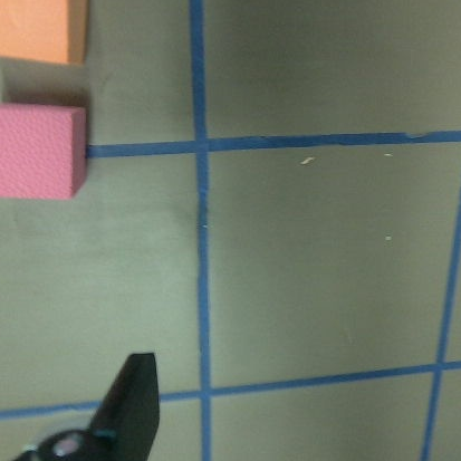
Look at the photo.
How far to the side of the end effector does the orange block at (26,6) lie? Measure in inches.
It's 6 inches to the left.
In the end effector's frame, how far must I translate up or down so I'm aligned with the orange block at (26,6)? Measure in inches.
Shift 5 inches up.
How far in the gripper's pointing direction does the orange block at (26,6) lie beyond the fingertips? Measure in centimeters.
16 centimeters forward.
